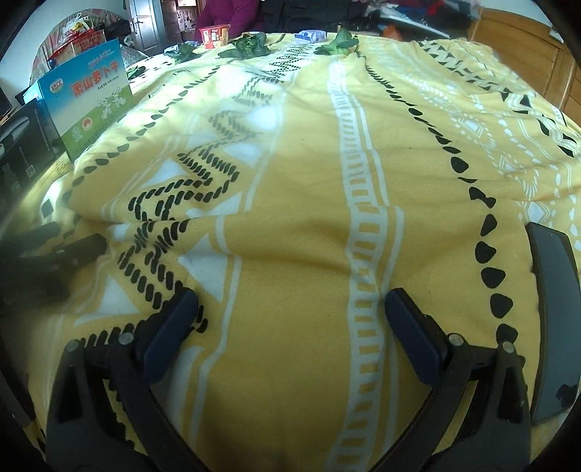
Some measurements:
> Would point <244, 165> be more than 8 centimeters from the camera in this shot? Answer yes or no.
Yes
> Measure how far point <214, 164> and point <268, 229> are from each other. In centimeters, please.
8.4 centimeters
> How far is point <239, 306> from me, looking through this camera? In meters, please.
0.096 meters
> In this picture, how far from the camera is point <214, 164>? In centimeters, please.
16.0 centimeters
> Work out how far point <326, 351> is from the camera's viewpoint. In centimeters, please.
8.0 centimeters
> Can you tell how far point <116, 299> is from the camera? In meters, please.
0.091 meters
